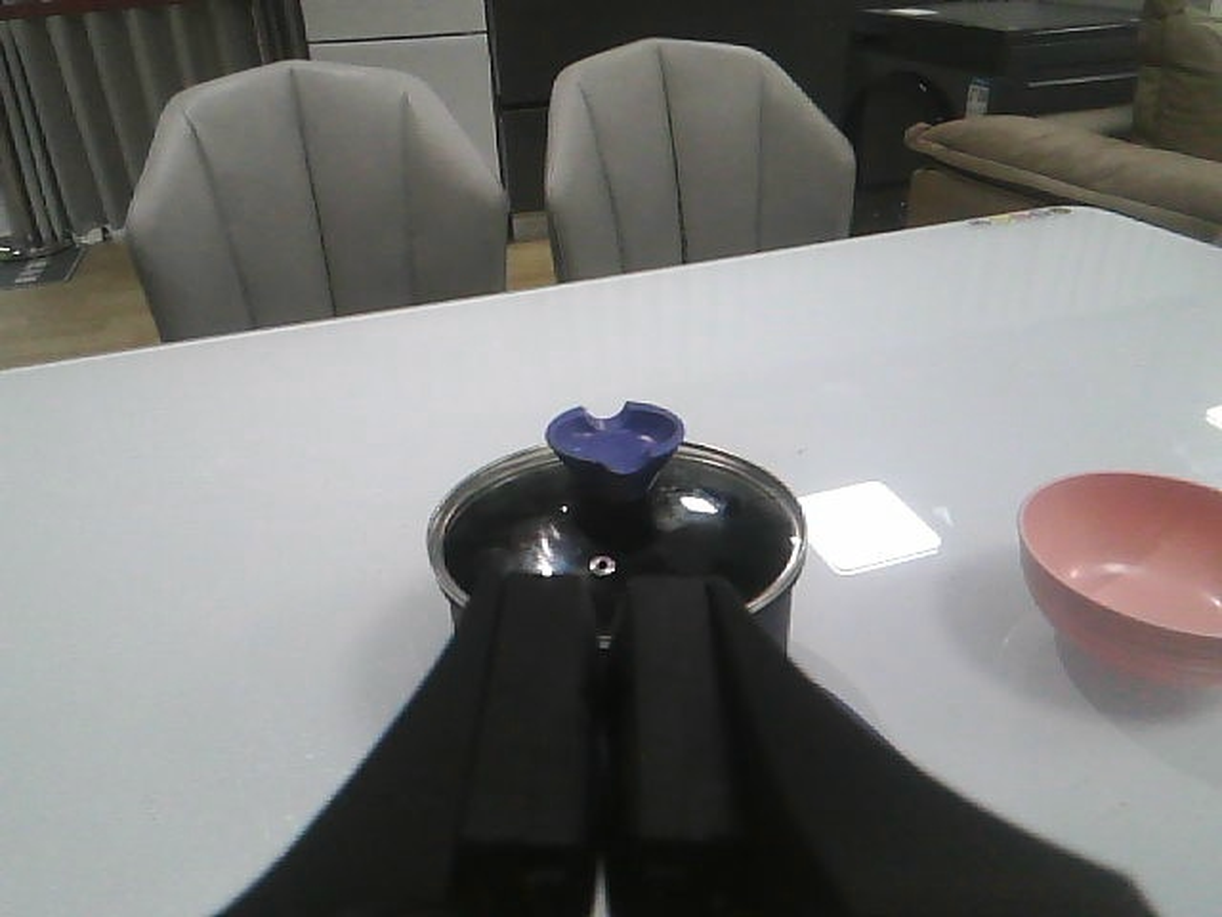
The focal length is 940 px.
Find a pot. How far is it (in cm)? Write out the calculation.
Location: (617, 501)
Opposite edges: (430, 524), (802, 524)
Apparent size = 802 − 430 = 372 px
Actual size ≈ 16.9 cm
Depth = focal length × actual size / apparent size = 940 × 16.9 / 372 = 42.7 cm
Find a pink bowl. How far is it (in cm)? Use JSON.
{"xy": [1121, 549], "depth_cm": 51.4}
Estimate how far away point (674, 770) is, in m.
0.087
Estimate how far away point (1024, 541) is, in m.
0.453
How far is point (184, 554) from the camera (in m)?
0.576
